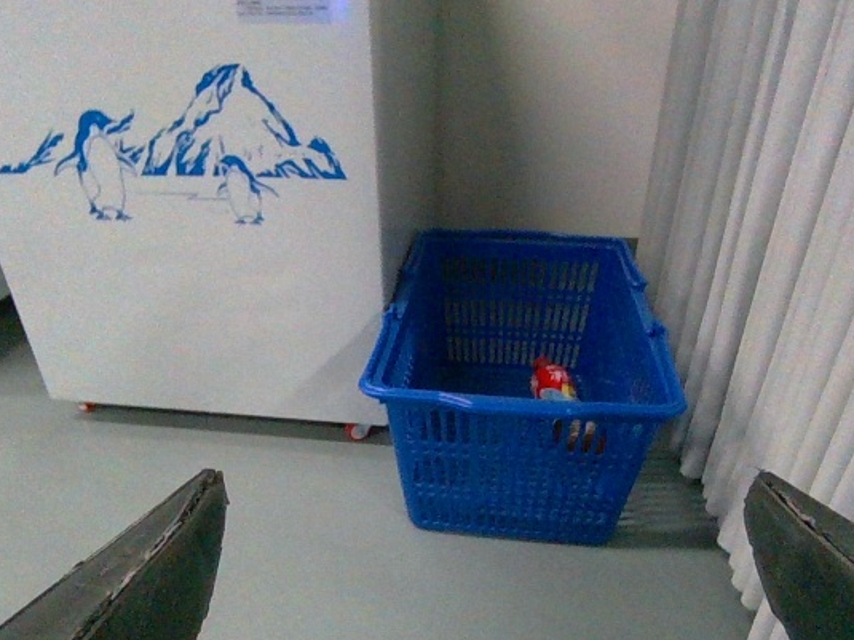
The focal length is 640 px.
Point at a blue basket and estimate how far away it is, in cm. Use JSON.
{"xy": [508, 473], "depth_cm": 75.5}
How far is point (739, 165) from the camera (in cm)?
74.8
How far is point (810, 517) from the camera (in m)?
0.088
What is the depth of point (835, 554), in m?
0.081
